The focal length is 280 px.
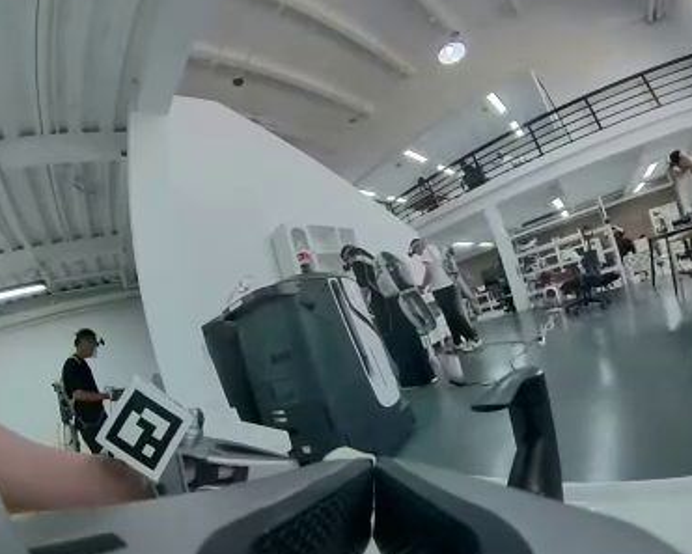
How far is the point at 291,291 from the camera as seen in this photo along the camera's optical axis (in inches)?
50.51

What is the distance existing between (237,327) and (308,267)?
525mm

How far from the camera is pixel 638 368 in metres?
1.075

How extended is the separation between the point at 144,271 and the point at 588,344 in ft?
10.329

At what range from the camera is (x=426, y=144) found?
751.3 cm

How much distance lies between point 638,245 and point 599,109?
106.25 inches

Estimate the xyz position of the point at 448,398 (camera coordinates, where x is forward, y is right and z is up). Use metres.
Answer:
(1.826, 0.741, -0.877)

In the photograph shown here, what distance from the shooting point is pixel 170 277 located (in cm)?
136.6

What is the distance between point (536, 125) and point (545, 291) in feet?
17.590

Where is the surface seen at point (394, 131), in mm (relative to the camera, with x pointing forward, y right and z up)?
(6807, 1144, 3710)

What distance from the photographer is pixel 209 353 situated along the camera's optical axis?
135.3 cm

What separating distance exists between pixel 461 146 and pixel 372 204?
5491 millimetres

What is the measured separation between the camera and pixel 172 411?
0.208 m

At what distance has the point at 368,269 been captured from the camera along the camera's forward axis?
8.209ft

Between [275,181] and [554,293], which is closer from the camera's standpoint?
[275,181]

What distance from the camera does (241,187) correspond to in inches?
111.53

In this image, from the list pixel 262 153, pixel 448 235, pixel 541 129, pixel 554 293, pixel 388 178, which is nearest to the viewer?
pixel 262 153

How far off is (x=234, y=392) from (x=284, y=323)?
1.691ft

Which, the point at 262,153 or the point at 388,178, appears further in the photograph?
the point at 388,178

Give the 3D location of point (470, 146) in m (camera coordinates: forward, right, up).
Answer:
(7.763, 3.637, 4.051)

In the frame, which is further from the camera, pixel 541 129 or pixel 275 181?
pixel 541 129

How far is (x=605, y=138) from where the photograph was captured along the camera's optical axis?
3543 mm

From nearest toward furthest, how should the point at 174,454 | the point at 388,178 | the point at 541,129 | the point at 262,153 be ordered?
the point at 174,454 → the point at 262,153 → the point at 541,129 → the point at 388,178
